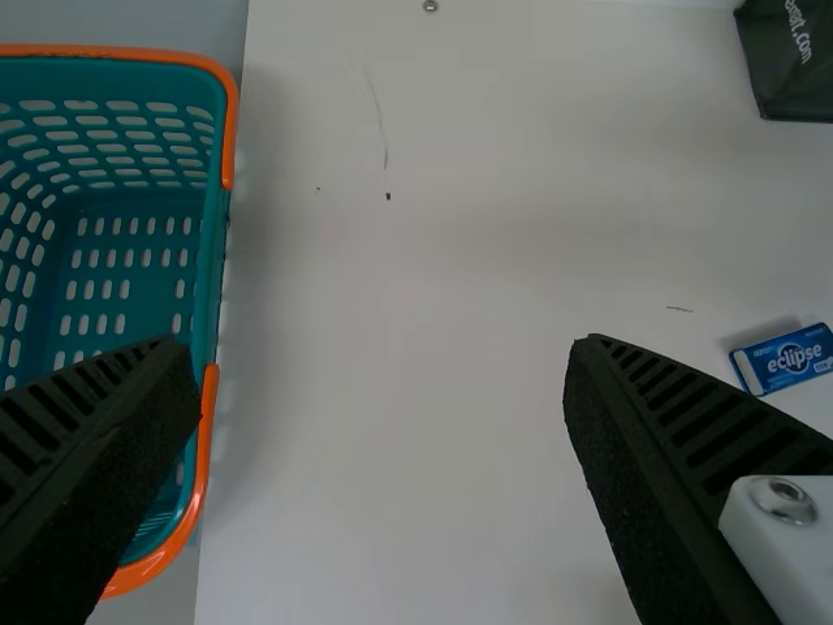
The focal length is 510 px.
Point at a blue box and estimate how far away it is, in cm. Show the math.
Pixel: (785, 361)
Opposite edges: (778, 335), (793, 384)
Span in the image = sqrt((793 - 778)**2 + (384 - 335)**2) = 51 px
Real span ~ 3.7 cm
Depth = focal length * real span / span in the image = 510 * 3.7 / 51 = 37.0 cm
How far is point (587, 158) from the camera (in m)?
0.448
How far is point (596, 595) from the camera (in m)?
0.349
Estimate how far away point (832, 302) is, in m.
0.427
